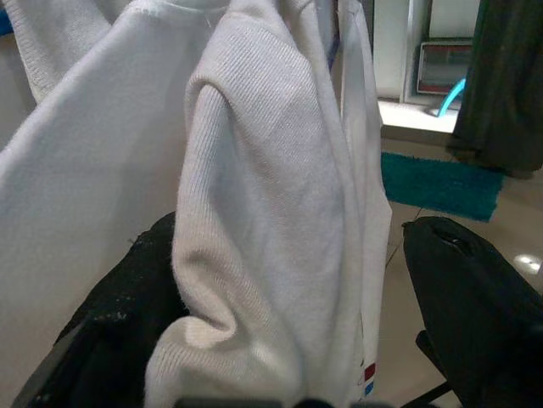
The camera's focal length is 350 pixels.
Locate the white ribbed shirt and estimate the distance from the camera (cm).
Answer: (x=255, y=213), 9.5 centimeters
